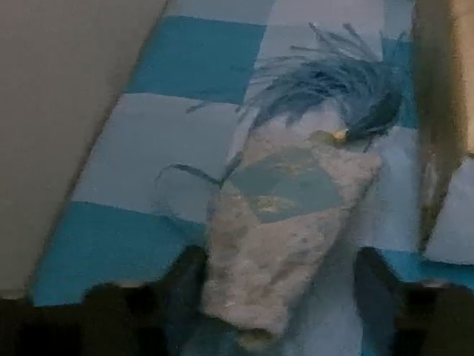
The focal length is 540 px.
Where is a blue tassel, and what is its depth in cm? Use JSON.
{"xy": [346, 75], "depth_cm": 21.9}
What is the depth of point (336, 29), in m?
0.247
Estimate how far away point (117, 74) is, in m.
0.216
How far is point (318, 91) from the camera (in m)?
0.215
